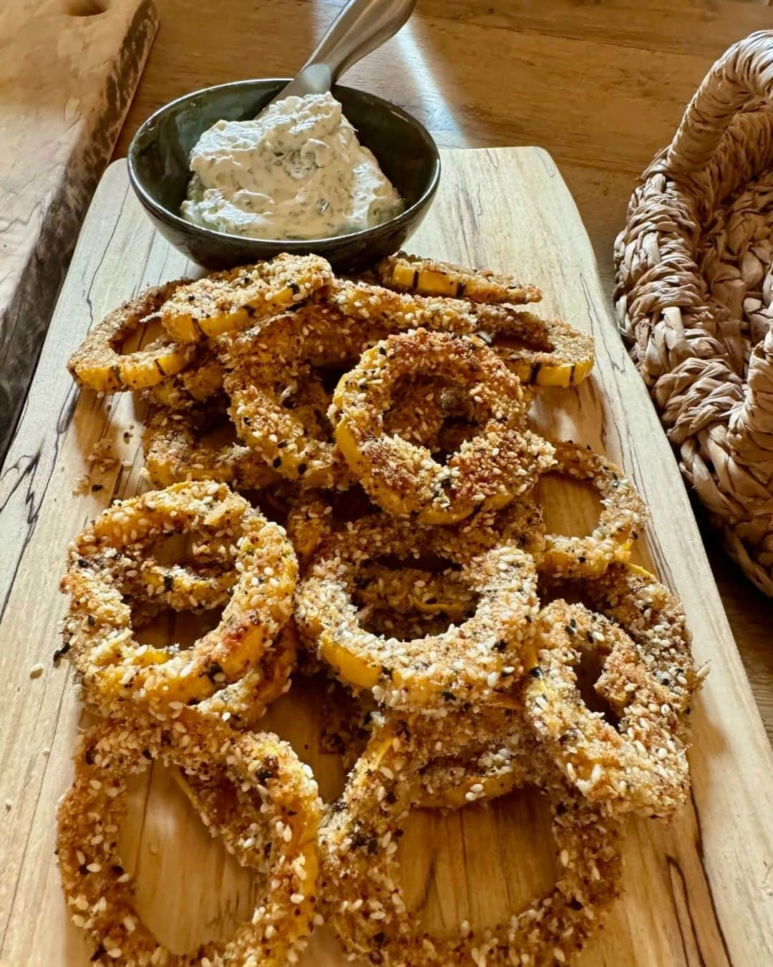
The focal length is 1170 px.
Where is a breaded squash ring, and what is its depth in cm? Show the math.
Location: (426, 655)
Opposite edges: (297, 594), (527, 636)
Apparent size = sqrt((527 - 297)^2 + (636 - 594)^2) = 234 px
Real size: about 6.6 cm
Depth = focal length * real size / apparent size = 1170 * 6.6 / 234 = 33.0 cm
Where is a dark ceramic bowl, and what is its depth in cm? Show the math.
Location: (242, 104)
Opposite edges: (129, 168), (439, 177)
Apparent size = sqrt((439 - 129)^2 + (177 - 168)^2) = 310 px
Real size: about 12.0 cm
Depth = focal length * real size / apparent size = 1170 * 12.0 / 310 = 45.3 cm
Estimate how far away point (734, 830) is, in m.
0.341
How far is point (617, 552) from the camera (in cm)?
36.7
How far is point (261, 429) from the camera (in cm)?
36.2
